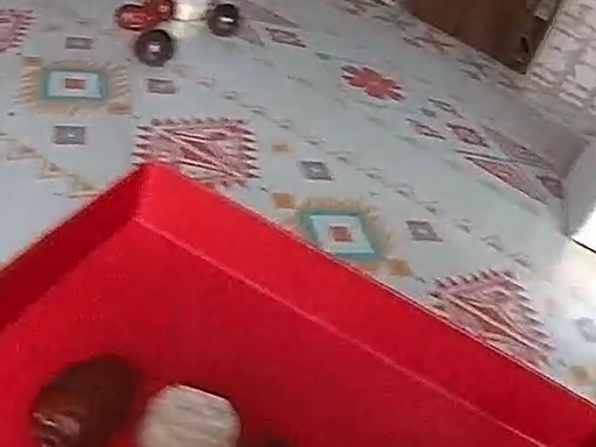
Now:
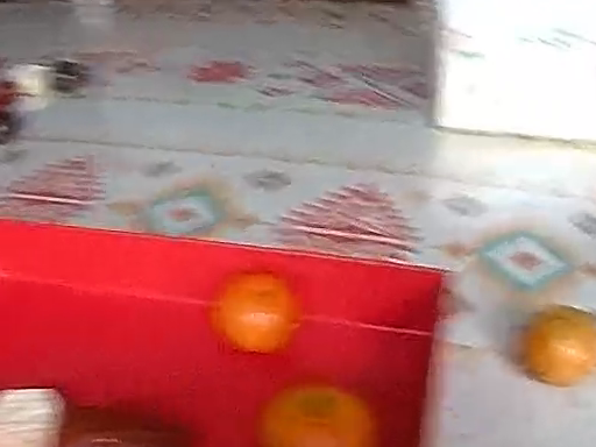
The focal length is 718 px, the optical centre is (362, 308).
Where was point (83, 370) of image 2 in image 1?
[242, 379]
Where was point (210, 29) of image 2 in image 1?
[362, 28]
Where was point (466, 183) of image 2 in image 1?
[591, 307]
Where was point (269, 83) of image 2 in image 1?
[419, 116]
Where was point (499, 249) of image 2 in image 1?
out of view
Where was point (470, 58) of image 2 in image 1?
out of view
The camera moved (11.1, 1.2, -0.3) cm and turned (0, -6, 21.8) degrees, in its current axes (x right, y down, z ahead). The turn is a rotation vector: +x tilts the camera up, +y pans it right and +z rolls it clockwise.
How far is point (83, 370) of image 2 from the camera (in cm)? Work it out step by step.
In image 1: (242, 379)
Lens distortion: too large to triangulate
Depth ≈ 28.0 cm
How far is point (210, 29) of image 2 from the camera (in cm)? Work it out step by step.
In image 1: (362, 28)
Lens distortion: too large to triangulate
Depth ≈ 63.5 cm
